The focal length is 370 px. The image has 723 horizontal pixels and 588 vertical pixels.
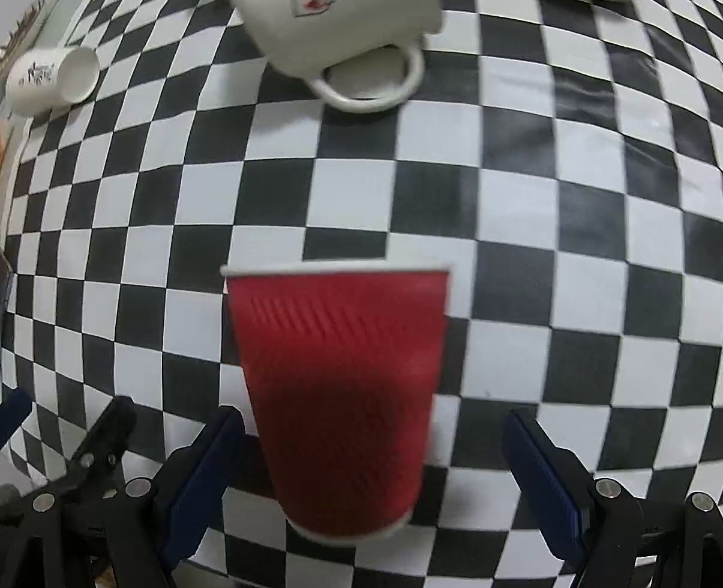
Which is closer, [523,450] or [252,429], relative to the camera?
[523,450]

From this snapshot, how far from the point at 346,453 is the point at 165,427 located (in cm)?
15.1

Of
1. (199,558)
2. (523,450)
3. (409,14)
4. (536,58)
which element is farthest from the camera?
(199,558)

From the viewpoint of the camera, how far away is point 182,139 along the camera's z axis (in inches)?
8.14

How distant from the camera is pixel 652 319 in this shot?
15.8 cm

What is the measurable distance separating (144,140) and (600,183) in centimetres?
29.1

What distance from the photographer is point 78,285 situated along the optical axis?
8.67 inches

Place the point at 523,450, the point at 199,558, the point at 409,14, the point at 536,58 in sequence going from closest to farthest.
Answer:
1. the point at 523,450
2. the point at 409,14
3. the point at 536,58
4. the point at 199,558

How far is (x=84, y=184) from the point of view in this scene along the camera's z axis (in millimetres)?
224

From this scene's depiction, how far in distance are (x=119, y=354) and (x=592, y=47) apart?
1.227ft

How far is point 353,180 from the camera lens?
0.612 ft

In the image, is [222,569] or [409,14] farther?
[222,569]

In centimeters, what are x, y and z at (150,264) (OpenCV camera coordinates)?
(-13.3, -2.0, 20.7)

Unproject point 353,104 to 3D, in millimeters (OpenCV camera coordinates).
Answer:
(-5, -100, 178)

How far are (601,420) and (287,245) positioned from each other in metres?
0.194

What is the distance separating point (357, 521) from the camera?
0.120 metres

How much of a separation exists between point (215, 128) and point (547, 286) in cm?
21.2

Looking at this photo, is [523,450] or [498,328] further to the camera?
[498,328]

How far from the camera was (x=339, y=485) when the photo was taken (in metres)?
0.117

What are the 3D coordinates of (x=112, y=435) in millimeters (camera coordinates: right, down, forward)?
(-113, 62, 130)

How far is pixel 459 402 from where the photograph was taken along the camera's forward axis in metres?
0.174

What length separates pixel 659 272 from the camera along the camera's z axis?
15.8 centimetres

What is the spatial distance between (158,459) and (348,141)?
0.229m
